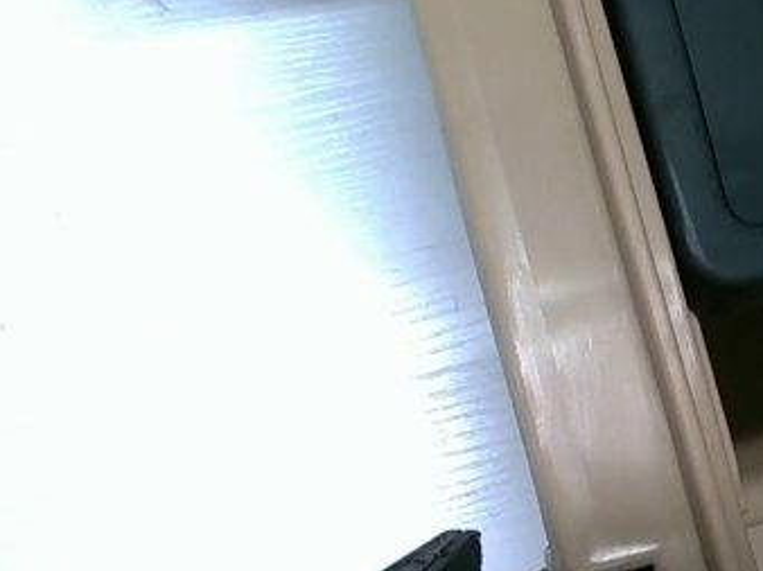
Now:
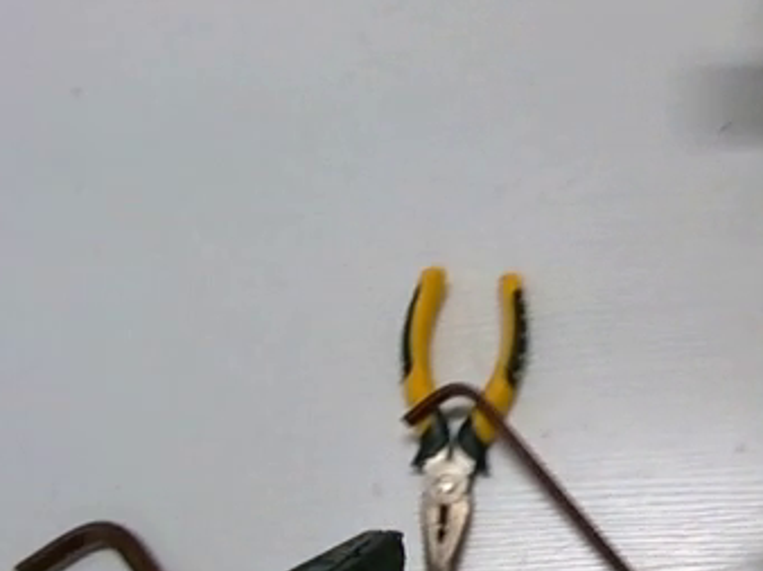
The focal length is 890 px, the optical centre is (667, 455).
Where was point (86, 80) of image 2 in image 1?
out of view
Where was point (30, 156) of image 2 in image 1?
out of view
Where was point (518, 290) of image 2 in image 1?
out of view
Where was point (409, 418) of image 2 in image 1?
out of view
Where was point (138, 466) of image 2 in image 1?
out of view
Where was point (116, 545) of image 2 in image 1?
out of view
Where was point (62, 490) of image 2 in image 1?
out of view
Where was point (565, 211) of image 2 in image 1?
out of view
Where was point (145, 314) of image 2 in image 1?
out of view
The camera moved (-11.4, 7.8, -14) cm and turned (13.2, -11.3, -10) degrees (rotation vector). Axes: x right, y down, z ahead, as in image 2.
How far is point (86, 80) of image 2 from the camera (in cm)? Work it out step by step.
In image 1: out of view, so can't triangulate
Estimated depth ~ 45.1 cm
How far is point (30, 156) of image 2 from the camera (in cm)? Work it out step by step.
In image 1: out of view, so can't triangulate
Estimated depth ~ 43.6 cm
